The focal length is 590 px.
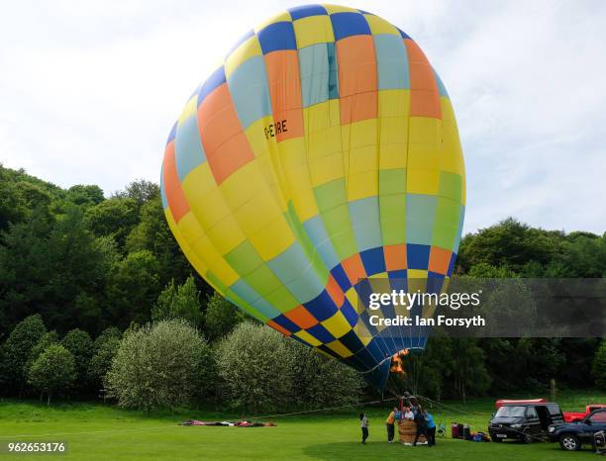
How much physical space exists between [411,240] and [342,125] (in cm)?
381

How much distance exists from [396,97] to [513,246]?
6753 centimetres

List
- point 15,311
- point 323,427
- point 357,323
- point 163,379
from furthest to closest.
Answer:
point 15,311 → point 163,379 → point 323,427 → point 357,323

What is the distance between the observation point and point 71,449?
58.8 feet

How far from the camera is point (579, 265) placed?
73.4 m

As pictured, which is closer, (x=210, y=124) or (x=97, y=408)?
(x=210, y=124)

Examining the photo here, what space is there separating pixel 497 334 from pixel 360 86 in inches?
1826

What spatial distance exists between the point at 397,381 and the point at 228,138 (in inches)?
374

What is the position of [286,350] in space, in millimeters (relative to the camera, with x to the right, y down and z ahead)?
(-1239, 9122, 44656)

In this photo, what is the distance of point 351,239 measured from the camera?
640 inches

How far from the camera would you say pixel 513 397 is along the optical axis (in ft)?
174

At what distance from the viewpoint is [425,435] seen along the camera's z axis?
18281 mm

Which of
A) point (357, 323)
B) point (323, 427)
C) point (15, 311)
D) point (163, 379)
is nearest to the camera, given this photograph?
point (357, 323)

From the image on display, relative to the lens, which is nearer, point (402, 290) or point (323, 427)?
point (402, 290)

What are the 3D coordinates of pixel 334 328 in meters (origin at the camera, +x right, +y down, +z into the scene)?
(0.83, 2.64, 15.77)

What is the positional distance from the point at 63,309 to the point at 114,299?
4.69 meters

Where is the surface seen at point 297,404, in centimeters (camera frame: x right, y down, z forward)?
(-42, 1330, 4506)

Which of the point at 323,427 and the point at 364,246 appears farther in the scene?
the point at 323,427

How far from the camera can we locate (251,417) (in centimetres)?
3922

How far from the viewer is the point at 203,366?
152 feet

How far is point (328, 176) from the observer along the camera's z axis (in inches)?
643

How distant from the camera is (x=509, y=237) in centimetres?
7944

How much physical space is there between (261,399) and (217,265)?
89.6 feet
